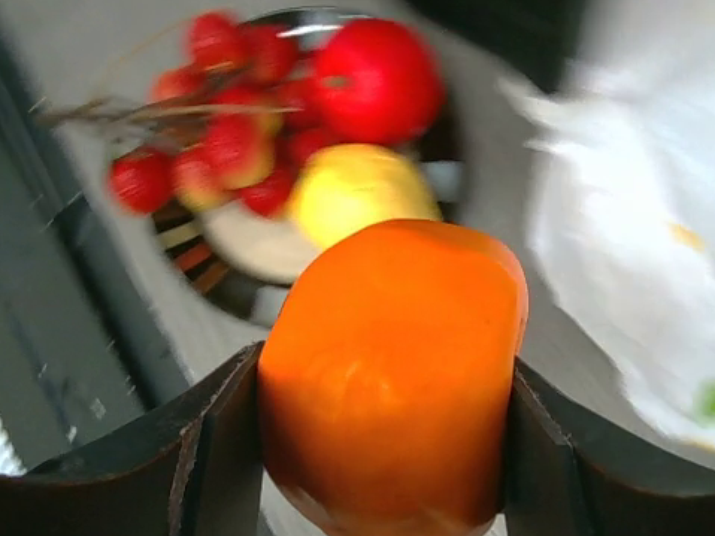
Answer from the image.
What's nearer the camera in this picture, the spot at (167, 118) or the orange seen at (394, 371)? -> The orange seen at (394, 371)
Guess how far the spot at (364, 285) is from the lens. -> 12.5 centimetres
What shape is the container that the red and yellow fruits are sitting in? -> Round
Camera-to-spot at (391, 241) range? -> 13.4 centimetres
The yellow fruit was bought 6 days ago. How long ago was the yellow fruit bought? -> The yellow fruit was bought 6 days ago.
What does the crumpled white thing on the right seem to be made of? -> Thin plastic or paper
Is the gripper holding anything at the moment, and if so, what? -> Yes, it is holding a rounded, bright orange object that looks like a piece of fruit.
